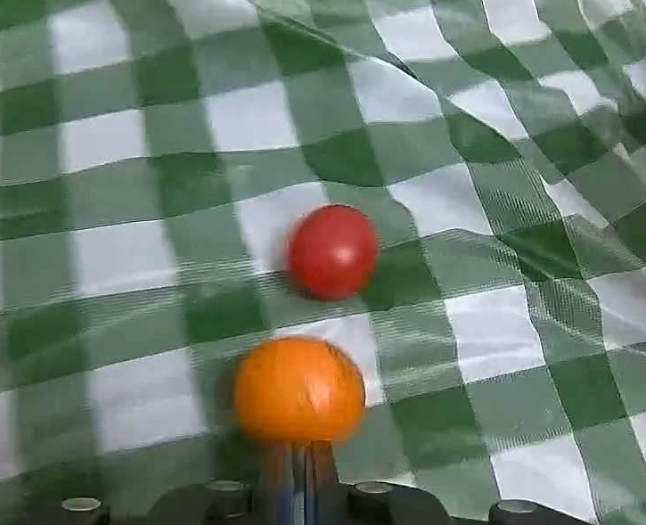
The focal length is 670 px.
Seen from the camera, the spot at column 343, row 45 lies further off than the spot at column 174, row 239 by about 46mm.
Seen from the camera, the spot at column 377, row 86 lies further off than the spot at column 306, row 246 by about 50mm.
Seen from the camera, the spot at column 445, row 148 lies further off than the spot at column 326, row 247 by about 40mm.
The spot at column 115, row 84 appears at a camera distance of 262mm.
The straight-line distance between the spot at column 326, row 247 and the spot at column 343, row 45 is 106mm.
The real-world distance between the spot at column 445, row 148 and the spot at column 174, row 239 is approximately 110mm.
